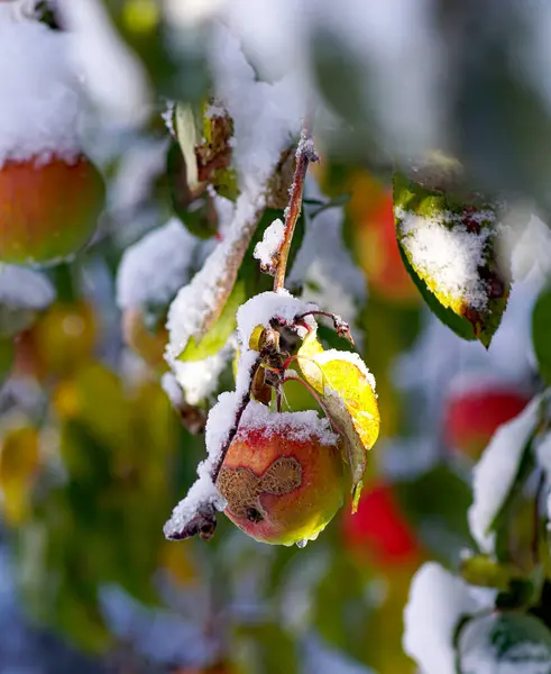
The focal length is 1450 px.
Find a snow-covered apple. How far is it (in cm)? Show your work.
Pixel: (283, 476)
Endpoints: (274, 543), (292, 412)
Span in pixels = √((292 − 274)² + (543 − 412)²) = 132 px
Actual span ≈ 6.0 cm
Distance from the camera = focal length × actual span ÷ span in pixels = 1450 × 6.0 ÷ 132 = 65.9 cm
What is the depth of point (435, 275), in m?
0.691
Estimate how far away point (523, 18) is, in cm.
45.2
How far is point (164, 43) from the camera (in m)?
0.760
